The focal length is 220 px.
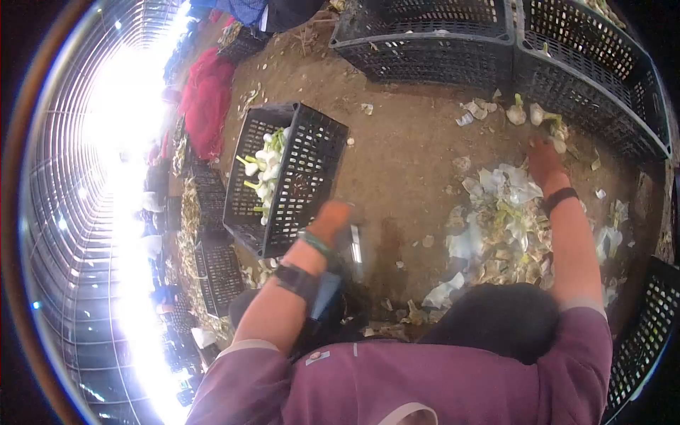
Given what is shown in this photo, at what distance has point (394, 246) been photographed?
614 millimetres

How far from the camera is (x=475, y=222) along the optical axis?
46.9cm

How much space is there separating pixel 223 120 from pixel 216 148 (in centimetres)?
22.2

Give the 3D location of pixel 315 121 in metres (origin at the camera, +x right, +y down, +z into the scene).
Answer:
(-0.117, -0.261, 0.551)

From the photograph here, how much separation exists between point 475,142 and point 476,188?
0.386ft

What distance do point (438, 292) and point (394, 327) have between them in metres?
0.18

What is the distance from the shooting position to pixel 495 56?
276mm

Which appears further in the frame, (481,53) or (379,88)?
(379,88)

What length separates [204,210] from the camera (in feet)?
3.32

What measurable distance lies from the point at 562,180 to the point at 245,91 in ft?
5.19

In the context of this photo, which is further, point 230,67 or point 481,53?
point 230,67

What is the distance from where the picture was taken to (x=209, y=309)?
1.12m

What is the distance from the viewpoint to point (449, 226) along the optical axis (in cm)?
51.5

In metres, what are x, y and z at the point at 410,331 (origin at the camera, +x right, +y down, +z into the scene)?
(0.151, 0.327, 0.550)

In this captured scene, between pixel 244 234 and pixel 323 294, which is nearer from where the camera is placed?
pixel 323 294

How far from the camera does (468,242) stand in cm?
49.2

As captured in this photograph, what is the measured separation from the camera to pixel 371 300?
0.66 metres

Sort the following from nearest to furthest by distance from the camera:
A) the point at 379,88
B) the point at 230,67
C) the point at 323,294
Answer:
the point at 323,294 → the point at 379,88 → the point at 230,67

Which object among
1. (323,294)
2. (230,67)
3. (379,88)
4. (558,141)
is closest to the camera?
(323,294)

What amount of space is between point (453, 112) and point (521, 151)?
0.678 feet

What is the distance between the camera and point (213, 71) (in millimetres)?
1265

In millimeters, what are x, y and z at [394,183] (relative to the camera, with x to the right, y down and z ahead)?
(100, -92, 599)

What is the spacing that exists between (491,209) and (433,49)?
0.39 metres
